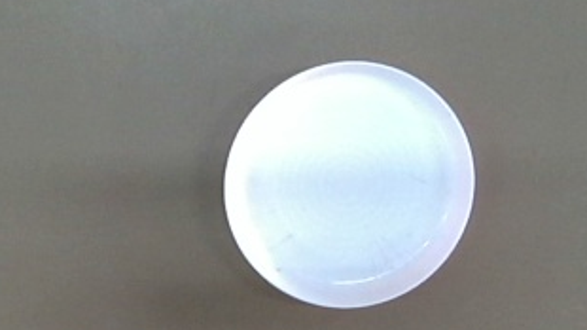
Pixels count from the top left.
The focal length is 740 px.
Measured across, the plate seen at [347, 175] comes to 18.6 cm.
